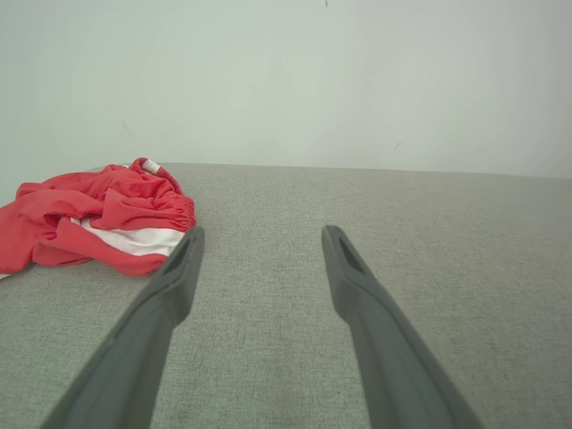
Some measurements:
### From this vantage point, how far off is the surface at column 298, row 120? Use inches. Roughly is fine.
about 24 inches

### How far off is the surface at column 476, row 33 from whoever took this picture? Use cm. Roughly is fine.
about 55 centimeters

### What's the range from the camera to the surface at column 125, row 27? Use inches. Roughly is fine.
about 20 inches

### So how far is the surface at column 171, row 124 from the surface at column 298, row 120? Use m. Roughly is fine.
about 0.26 meters

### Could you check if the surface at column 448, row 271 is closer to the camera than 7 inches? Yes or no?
no

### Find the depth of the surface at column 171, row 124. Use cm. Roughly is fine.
about 59 centimeters

